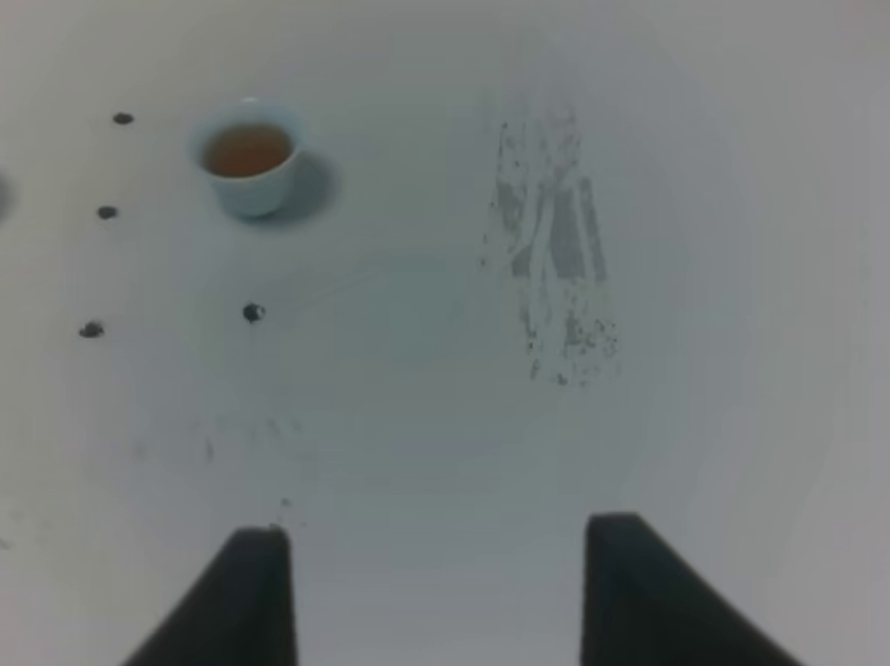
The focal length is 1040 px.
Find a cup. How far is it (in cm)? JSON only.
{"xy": [254, 188], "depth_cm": 47.7}
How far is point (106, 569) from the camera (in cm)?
39.3
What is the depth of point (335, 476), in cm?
41.0
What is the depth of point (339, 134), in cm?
54.6
